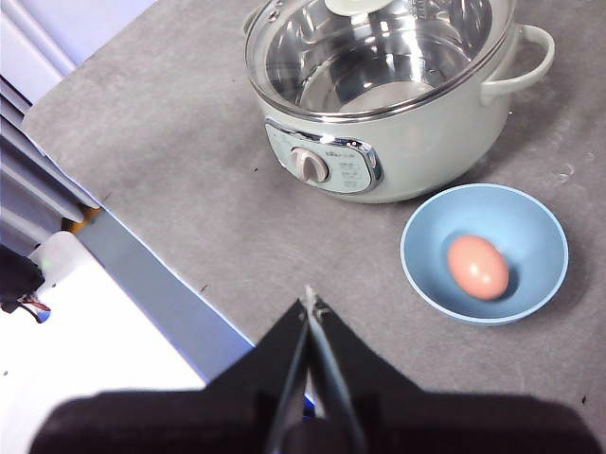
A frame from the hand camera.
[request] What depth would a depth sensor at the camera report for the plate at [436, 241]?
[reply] around 378 millimeters
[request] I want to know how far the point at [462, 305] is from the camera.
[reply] around 346 millimeters
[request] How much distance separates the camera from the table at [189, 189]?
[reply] around 533 millimeters
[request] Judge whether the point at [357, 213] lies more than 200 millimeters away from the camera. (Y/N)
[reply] Y
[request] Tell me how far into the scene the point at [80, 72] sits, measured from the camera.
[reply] around 760 millimeters
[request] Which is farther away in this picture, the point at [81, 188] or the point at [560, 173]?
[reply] the point at [81, 188]
